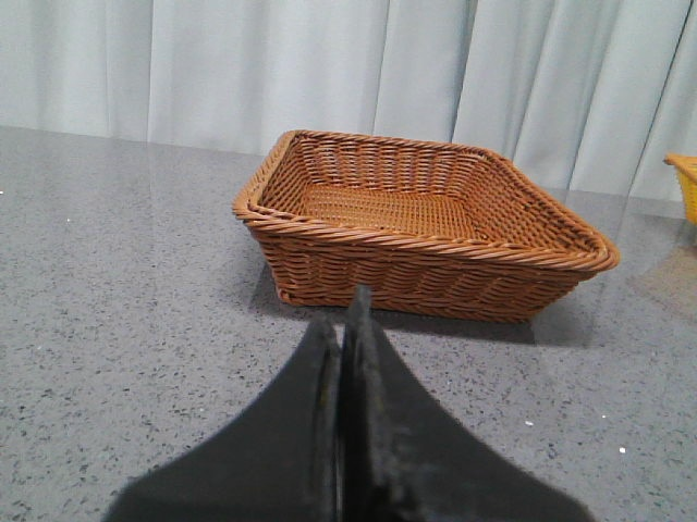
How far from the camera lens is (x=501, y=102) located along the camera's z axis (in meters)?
0.757

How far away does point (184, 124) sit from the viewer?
2.486ft

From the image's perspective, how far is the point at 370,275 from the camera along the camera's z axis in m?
0.329

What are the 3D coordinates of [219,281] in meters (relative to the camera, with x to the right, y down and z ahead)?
(-0.092, 0.031, 0.377)

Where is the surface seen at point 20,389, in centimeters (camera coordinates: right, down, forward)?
(-15.2, 7.1, 24.8)

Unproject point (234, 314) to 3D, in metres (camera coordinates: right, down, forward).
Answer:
(-0.072, 0.049, 0.334)

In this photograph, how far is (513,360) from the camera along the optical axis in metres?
0.324

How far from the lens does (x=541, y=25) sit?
733 mm

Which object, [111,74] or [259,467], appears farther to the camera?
[111,74]

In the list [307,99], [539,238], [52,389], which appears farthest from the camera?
[307,99]

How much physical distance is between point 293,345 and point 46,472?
0.447 feet

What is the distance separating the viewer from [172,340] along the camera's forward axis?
30.1 cm

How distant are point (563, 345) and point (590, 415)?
72mm

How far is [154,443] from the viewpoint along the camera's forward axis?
8.93 inches

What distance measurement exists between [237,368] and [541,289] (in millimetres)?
189

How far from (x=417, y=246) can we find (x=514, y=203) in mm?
212

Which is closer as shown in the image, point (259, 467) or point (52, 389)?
point (259, 467)

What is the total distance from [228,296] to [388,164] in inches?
12.38

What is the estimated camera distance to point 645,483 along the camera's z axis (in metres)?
0.239

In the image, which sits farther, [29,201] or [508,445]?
[29,201]

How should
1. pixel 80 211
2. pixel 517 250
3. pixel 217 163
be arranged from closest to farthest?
pixel 517 250 → pixel 80 211 → pixel 217 163

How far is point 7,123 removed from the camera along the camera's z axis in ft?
2.468

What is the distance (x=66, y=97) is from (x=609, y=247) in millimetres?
713
